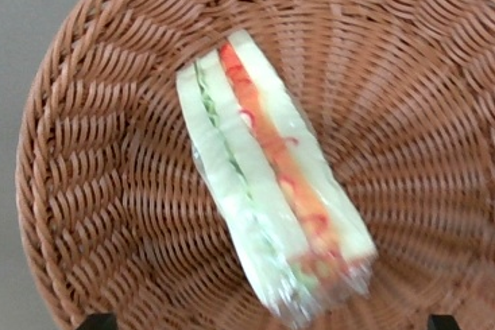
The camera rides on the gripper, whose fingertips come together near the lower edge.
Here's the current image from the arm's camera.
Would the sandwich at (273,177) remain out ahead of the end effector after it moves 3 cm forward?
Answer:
yes
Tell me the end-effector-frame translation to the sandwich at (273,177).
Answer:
left by 0.5 cm; up by 3.4 cm; forward by 5.9 cm
